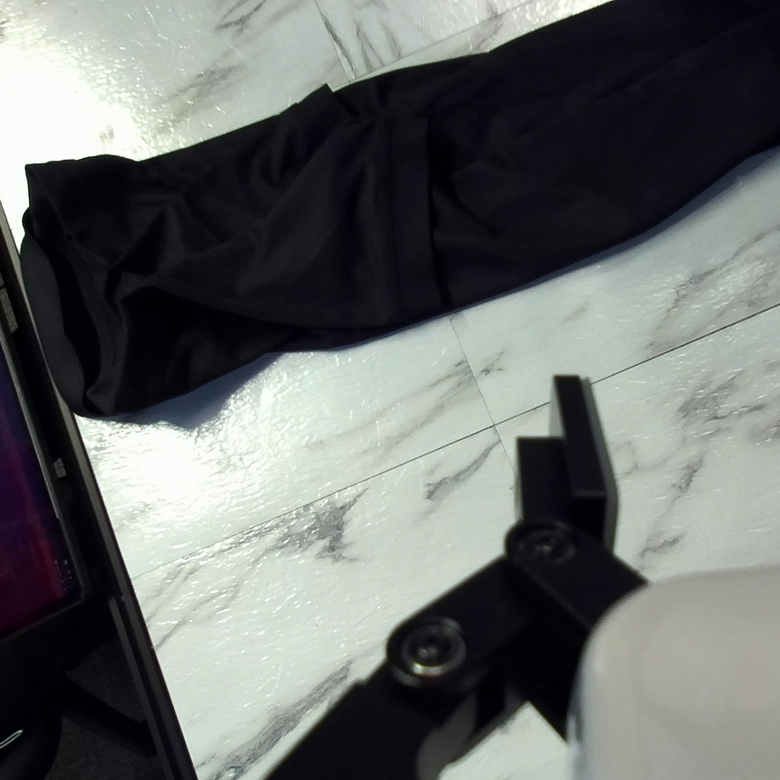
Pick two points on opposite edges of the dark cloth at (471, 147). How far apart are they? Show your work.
Actual size: about 19.3 cm
Edge pixels: (447, 61), (512, 289)
Size in the image = sqrt((512 - 447)^2 + (289 - 61)^2) = 237 px
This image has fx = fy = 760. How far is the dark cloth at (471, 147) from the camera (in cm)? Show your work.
Distance = focal length * actual size / size in the image = 760 * 19.3 / 237 = 61.9 cm
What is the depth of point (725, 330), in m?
0.57
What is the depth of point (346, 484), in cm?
58.4
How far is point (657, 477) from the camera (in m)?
0.57
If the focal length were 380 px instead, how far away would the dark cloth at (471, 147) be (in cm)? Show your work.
Distance = focal length * actual size / size in the image = 380 * 19.3 / 237 = 30.9 cm
